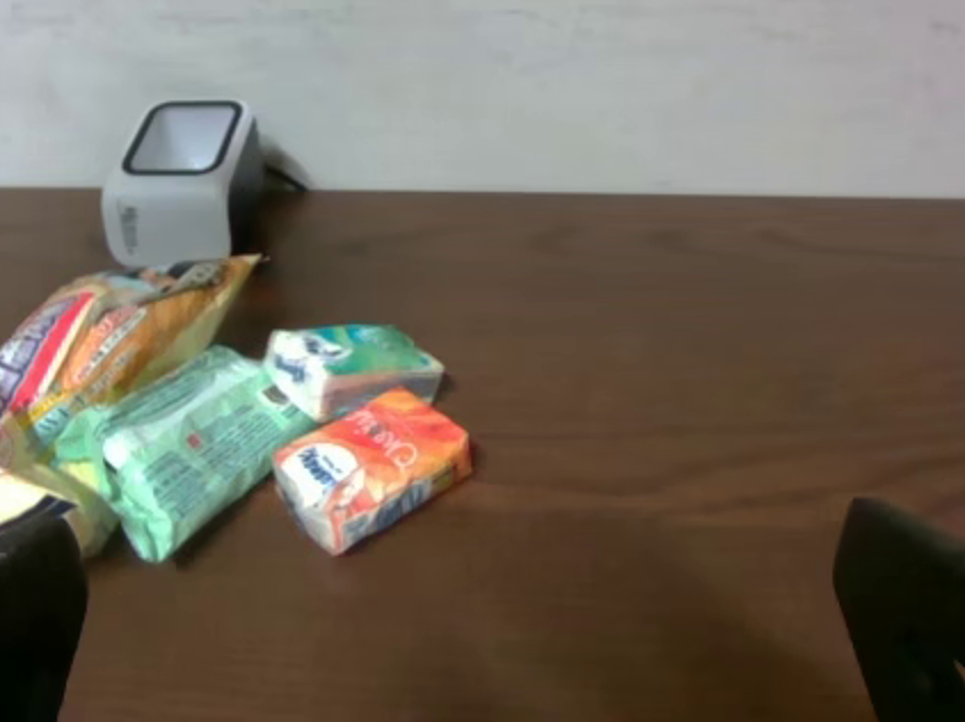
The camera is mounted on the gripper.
**Which half of the frame is the worse place to drop a tool that must not touch the teal pack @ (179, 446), left or right?
a: right b: left**
b

**If a marble started at the teal pack and rolled straight toward the left edge of the photo, would it cross the photo's centre line?
a: yes b: no**
b

